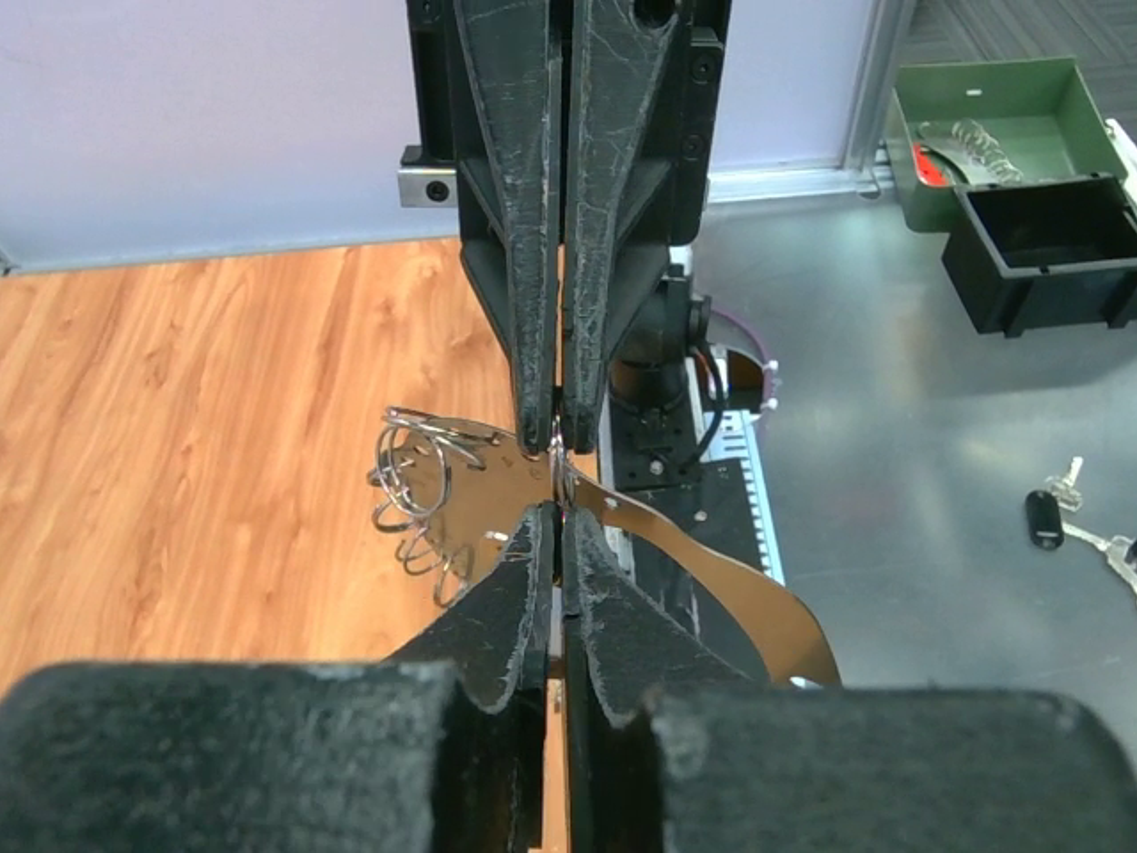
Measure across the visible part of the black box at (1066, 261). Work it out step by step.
Physical span ≈ 13.2 cm
Endpoints: (1059, 181), (1073, 325)
Span in the image = √((1073 − 1059)² + (325 − 181)²) = 145 px
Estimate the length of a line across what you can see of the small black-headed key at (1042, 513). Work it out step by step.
Physical span ≈ 4.6 cm
Endpoints: (1039, 490), (1049, 550)
Span in the image = √((1049 − 1039)² + (550 − 490)²) = 61 px
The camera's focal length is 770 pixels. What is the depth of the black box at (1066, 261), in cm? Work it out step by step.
Depth = focal length × physical span / span in the image = 770 × 13.2 / 145 = 70.1 cm
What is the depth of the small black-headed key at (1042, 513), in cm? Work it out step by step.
Depth = focal length × physical span / span in the image = 770 × 4.6 / 61 = 58.1 cm
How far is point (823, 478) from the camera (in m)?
0.610
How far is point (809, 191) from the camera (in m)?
0.818
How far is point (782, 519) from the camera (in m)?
0.591
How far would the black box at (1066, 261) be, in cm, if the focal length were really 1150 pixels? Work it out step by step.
Depth = focal length × physical span / span in the image = 1150 × 13.2 / 145 = 104.7 cm
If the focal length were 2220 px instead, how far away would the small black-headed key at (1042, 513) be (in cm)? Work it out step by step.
Depth = focal length × physical span / span in the image = 2220 × 4.6 / 61 = 167.4 cm
